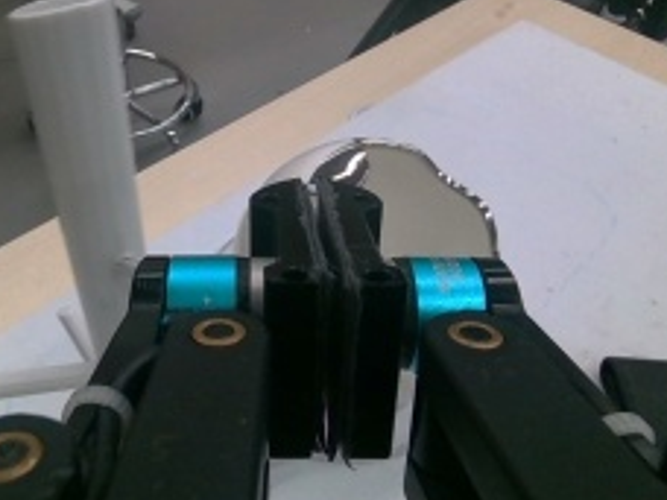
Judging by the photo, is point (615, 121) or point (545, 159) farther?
point (615, 121)

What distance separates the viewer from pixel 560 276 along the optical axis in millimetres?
453

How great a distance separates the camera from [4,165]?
1.355 m

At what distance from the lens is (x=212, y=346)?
73mm

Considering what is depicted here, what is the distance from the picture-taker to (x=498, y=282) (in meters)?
0.093

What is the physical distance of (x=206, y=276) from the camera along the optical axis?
9.2 centimetres

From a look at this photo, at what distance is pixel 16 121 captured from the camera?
146.3 centimetres

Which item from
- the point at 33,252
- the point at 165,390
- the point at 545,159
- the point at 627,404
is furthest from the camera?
the point at 545,159

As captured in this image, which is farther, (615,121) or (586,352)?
(615,121)

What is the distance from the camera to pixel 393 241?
358 mm

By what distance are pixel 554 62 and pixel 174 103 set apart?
105.6 cm

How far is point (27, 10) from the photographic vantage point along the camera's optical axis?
114mm

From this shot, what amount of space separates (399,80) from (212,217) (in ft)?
0.887

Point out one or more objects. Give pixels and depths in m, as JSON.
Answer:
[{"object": "post", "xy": [80, 171], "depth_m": 0.130}, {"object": "bowl", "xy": [393, 176], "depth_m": 0.348}]

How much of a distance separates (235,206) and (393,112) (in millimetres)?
187

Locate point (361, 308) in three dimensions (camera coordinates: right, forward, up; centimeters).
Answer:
(0.3, 8.4, -0.8)

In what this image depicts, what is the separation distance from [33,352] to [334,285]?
0.308 metres

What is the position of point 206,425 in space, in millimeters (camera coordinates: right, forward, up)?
(-12, 61, -17)
